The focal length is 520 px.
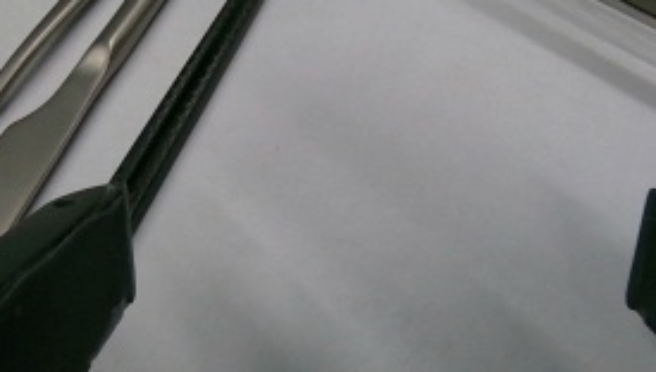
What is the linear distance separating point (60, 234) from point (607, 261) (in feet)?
0.383

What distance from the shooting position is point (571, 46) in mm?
158

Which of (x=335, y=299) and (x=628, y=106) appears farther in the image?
(x=628, y=106)

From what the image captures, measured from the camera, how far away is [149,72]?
0.163 metres

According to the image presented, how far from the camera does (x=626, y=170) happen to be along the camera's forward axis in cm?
13.6

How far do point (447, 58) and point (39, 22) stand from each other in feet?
0.458

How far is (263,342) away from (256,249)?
0.075ft

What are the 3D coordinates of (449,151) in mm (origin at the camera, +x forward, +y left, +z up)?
(142, -33, 10)

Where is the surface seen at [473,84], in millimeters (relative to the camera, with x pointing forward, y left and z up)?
(153, -43, 30)

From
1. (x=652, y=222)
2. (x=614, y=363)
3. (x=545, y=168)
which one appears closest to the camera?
(x=652, y=222)

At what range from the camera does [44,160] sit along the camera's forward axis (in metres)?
0.142

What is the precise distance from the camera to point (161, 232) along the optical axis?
0.135 metres

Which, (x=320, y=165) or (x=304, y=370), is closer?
(x=304, y=370)

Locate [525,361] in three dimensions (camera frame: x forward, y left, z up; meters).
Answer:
(0.114, -0.043, -0.038)

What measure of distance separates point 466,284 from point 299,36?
9.4cm

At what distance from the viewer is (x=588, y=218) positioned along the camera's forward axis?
0.130 meters

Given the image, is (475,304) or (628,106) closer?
(475,304)

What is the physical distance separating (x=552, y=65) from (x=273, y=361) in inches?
4.58

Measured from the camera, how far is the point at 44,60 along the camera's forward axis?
168mm

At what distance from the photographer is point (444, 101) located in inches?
5.92

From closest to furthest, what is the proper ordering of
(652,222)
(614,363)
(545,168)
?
1. (652,222)
2. (614,363)
3. (545,168)

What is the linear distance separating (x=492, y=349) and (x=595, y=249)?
0.036 meters

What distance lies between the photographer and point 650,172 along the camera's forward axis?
13.5 cm
